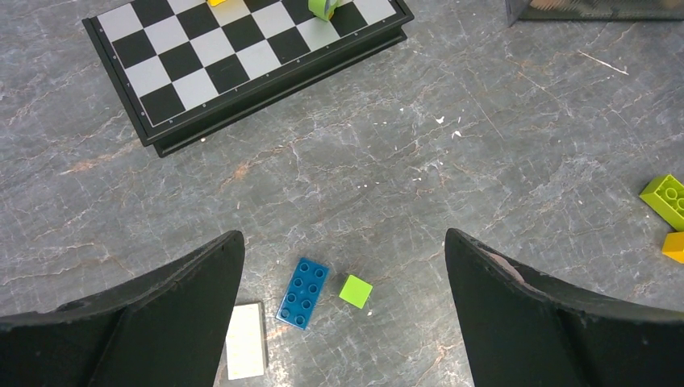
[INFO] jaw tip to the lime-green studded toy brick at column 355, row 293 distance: 19.7 cm
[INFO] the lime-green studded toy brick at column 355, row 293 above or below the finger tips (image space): below
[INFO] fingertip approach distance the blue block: 7.8 cm
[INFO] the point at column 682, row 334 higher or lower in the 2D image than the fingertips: lower
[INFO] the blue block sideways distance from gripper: 3.4 cm to the left
